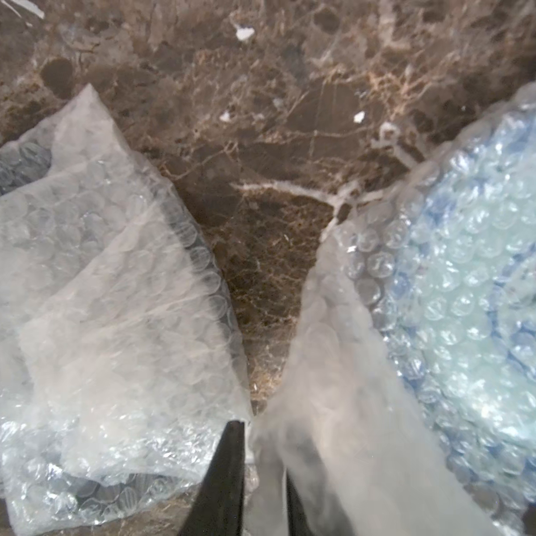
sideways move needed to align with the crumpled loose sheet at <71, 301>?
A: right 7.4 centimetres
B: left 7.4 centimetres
B: left 7.4 centimetres
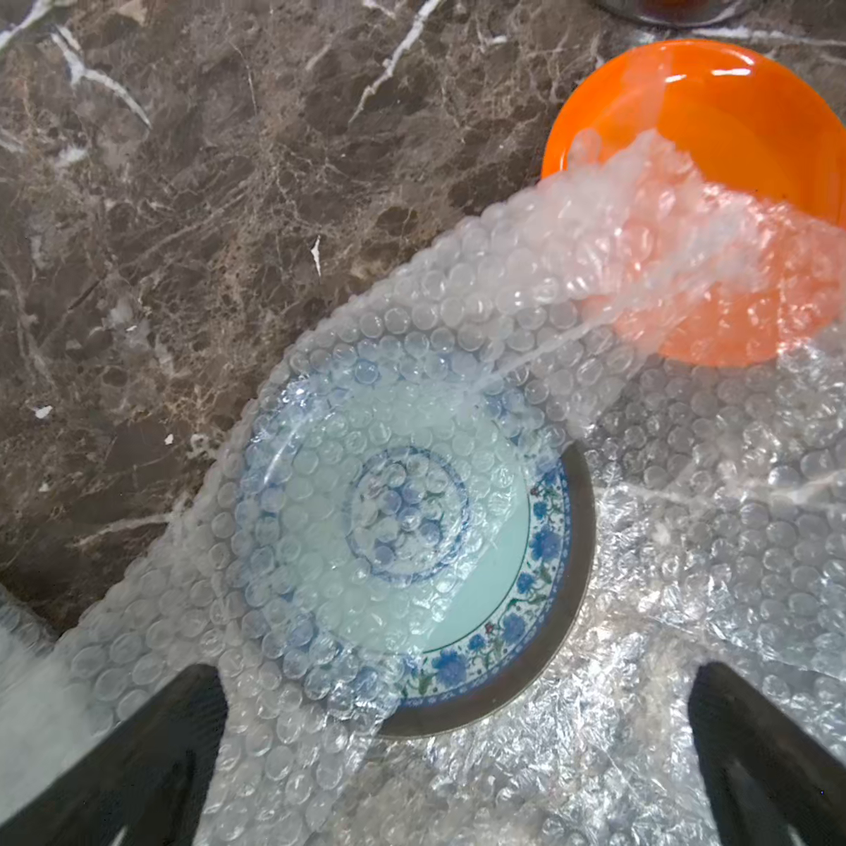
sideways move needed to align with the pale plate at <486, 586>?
Right 1.4 centimetres.
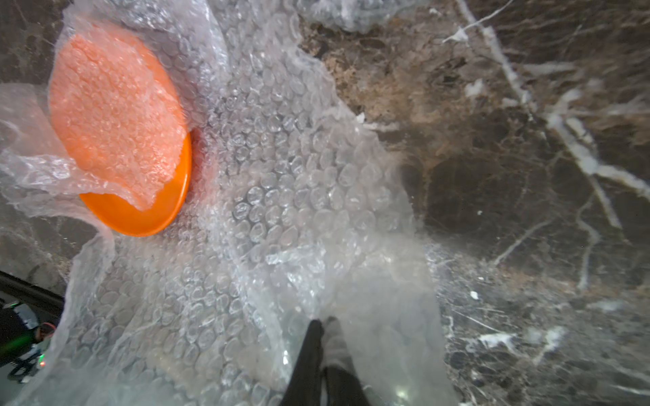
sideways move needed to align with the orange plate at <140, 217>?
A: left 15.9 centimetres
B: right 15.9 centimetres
A: left 15.9 centimetres
